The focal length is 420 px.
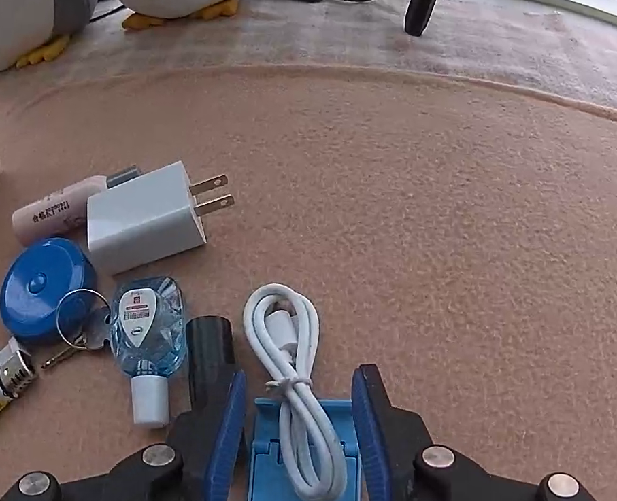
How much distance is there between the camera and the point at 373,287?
6.30 inches

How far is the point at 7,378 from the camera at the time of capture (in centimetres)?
13.5

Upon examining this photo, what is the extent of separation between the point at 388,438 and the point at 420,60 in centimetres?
23.9

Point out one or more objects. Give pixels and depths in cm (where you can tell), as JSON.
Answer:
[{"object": "key ring", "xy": [79, 320]}, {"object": "pink tube", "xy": [54, 211], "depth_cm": 17.2}, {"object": "blue tape measure", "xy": [45, 289], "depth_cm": 15.3}, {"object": "white charger plug", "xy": [146, 218], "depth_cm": 15.8}, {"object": "coiled white cable", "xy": [296, 381]}, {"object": "black cylinder", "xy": [209, 347], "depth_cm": 13.6}]

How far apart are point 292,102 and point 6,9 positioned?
0.978ft

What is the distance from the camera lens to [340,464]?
0.349 ft

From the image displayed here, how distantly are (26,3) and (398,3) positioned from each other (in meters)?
0.33

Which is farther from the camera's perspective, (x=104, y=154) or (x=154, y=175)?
(x=104, y=154)

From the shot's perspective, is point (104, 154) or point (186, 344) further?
point (104, 154)

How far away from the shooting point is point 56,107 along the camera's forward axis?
25.1 cm

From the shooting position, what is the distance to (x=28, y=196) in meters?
0.20

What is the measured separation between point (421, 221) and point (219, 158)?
0.336 feet

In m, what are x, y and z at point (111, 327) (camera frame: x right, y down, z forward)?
(-0.074, 0.029, 0.144)

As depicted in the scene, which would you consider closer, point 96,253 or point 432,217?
point 96,253

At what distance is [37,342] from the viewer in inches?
5.88

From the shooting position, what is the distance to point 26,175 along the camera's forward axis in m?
0.21

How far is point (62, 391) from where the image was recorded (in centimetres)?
14.2

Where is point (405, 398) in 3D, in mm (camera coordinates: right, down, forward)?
(34, 51, 136)
